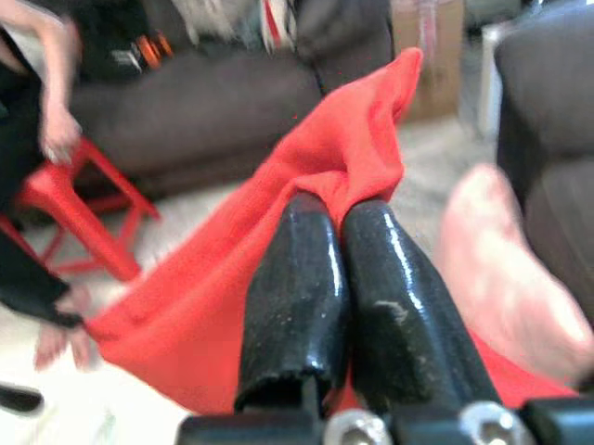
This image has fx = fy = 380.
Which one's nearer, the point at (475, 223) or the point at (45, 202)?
the point at (475, 223)

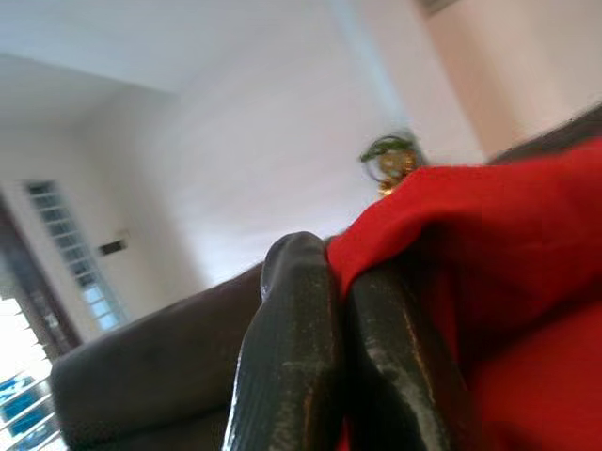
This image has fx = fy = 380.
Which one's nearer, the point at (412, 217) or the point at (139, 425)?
the point at (412, 217)

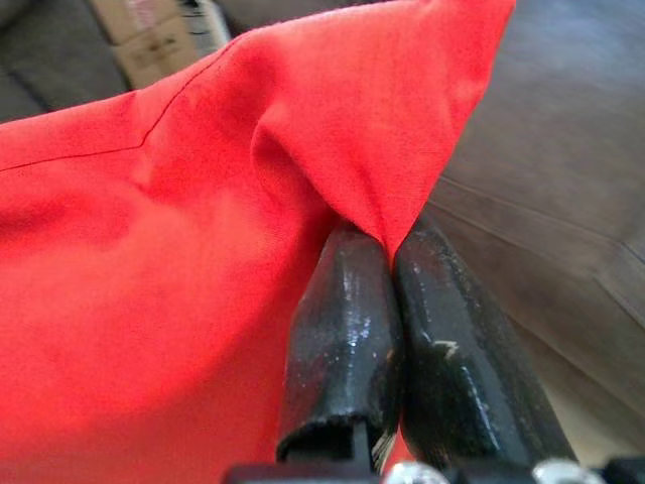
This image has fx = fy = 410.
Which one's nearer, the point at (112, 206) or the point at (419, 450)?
the point at (419, 450)

